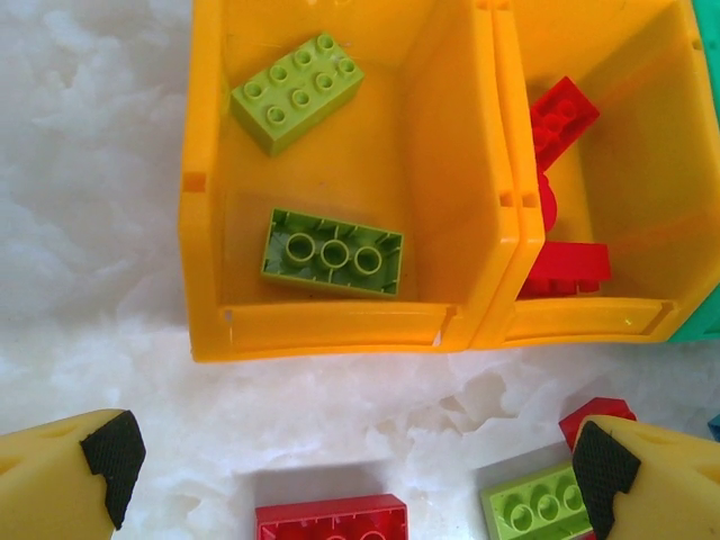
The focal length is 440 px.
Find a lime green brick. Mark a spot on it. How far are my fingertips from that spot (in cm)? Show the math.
Where the fingertips would meet: pixel (356, 435), depth ≈ 9.4 cm
Lime green brick: pixel (351, 259), depth ≈ 20.7 cm
Ahead = object depth - fingertip depth = 20.7 - 9.4 = 11.3 cm
Right of the fingertips ≈ -0.1 cm
Down from the fingertips ≈ -4.1 cm
Total distance = sqrt(ahead^2 + right^2 + down^2) = sqrt(11.3^2 + (-0.1)^2 + (-4.1)^2) = 12.0 cm
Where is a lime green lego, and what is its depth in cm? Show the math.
Position in the image: (288, 98)
Opposite edges: (246, 129), (345, 55)
Apparent size = sqrt((345 - 246)^2 + (129 - 55)^2) = 124 px
Physical size ≈ 6.5 cm
Depth = focal length * physical size / apparent size = 440 * 6.5 / 124 = 23.1 cm
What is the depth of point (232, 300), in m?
0.21
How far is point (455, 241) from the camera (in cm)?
19.5
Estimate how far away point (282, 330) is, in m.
0.17
